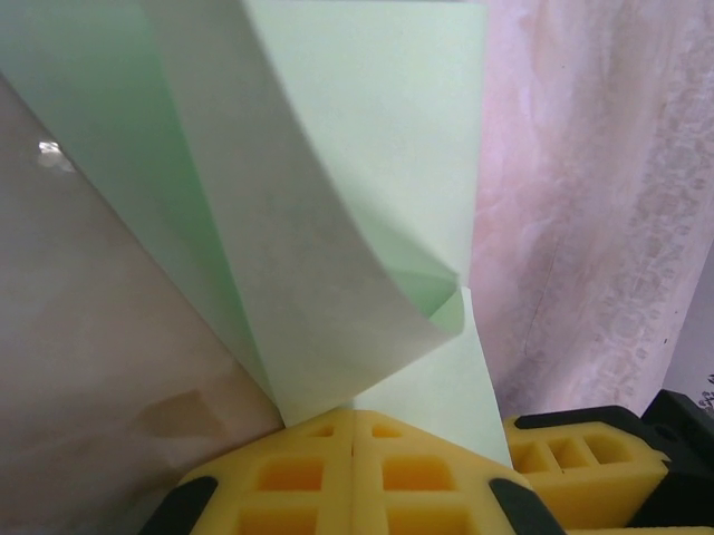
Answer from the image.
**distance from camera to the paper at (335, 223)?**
64 millimetres

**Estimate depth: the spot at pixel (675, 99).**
210 millimetres

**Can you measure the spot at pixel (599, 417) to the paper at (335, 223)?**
108 millimetres

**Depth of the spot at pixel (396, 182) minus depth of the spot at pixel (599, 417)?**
-46 millimetres

